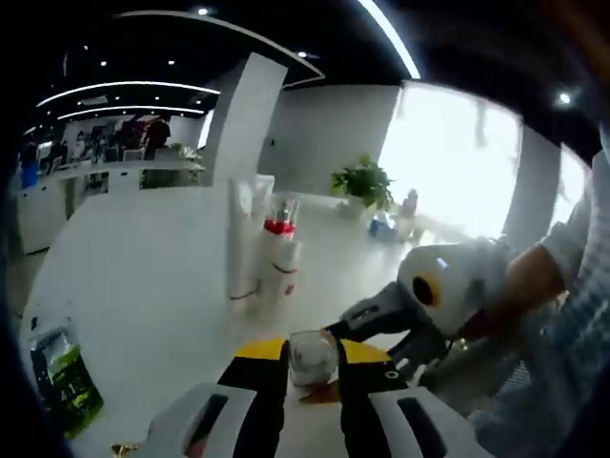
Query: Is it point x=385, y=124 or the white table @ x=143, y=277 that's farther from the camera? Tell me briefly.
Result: Point x=385, y=124 is further away.
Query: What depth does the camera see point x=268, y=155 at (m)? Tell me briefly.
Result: Estimated at 3.23 m.
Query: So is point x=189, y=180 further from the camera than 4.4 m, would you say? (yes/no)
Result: no
